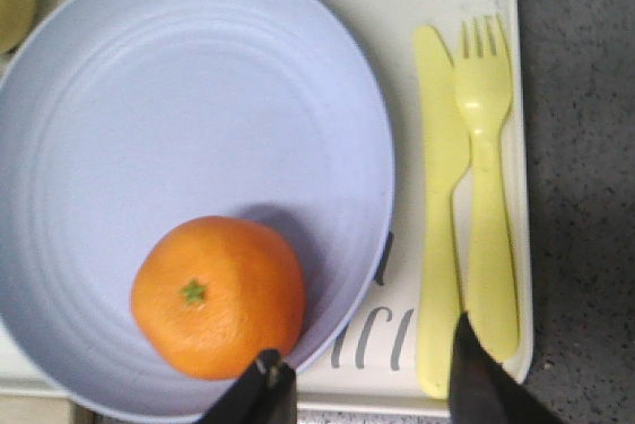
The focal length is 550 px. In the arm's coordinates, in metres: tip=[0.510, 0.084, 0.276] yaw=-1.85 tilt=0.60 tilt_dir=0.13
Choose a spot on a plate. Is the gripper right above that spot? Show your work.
Plate: pixel (172, 100)
Going straight down, the gripper lands at: (456, 359)
Gap right in the picture ≈ -0.143 m
Gap up in the picture ≈ 0.139 m
Picture right, in the arm's axes = (cos(yaw), sin(yaw)) = (cos(-1.85), sin(-1.85)) = (-0.276, -0.961)
Picture up, in the arm's axes = (-sin(yaw), cos(yaw)) = (0.961, -0.276)
Move = gap right * picture right + gap up * picture up = -0.143 * (-0.276, -0.961) + 0.139 * (0.961, -0.276) = (0.173, 0.099) m
Target = tip + move = (0.510, 0.084) + (0.173, 0.099) = (0.683, 0.183) m
Length of the move = sqrt(0.173^2 + 0.099^2) = 0.199 m
Lined up (within 0.02 m)? 0.199 >= 0.02, so no
